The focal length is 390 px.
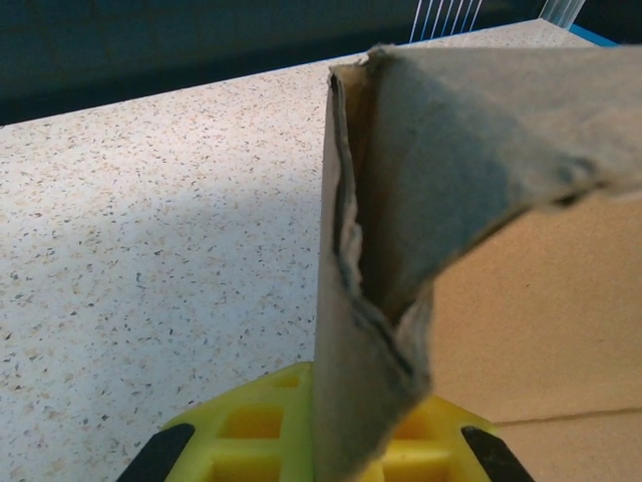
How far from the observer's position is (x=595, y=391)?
0.173 m

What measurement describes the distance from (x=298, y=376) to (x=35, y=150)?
28.8 cm

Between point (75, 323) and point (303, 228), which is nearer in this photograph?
point (75, 323)

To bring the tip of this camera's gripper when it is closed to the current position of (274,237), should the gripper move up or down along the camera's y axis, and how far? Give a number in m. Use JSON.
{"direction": "up", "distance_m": 0.036}

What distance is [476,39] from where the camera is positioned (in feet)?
1.580

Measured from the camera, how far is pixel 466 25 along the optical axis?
516mm

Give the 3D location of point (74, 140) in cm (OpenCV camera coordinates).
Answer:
(-18.0, -7.3, 28.3)

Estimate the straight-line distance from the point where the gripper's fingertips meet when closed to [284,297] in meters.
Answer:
0.124

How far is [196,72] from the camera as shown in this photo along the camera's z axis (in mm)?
360

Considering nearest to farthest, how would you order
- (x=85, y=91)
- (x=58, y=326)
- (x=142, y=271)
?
(x=58, y=326), (x=142, y=271), (x=85, y=91)

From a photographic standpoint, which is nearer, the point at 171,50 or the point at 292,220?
the point at 292,220

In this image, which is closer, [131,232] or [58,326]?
[58,326]

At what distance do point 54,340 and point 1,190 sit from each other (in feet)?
0.404

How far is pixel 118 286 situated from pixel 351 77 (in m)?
0.187

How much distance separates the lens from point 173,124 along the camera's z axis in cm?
30.6

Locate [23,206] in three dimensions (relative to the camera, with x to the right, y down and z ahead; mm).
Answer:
(-183, -21, 238)

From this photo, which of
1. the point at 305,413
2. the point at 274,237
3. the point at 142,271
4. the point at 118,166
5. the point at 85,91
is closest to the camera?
the point at 305,413

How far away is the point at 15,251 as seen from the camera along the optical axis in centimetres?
21.7

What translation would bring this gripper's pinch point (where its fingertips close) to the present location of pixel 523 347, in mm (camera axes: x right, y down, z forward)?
(77, 7, 57)

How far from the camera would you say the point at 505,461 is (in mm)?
54

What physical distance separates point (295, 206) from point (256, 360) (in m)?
0.109

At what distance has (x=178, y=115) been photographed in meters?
0.314

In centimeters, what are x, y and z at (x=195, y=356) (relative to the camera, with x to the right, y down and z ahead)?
(-6.1, 5.7, 18.9)

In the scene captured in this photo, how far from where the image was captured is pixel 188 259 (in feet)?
0.739

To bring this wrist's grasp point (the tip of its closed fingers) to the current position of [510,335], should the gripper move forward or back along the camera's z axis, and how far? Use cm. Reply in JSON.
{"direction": "forward", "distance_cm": 5.2}

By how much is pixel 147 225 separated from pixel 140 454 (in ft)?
0.666

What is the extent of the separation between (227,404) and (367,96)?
0.202 feet
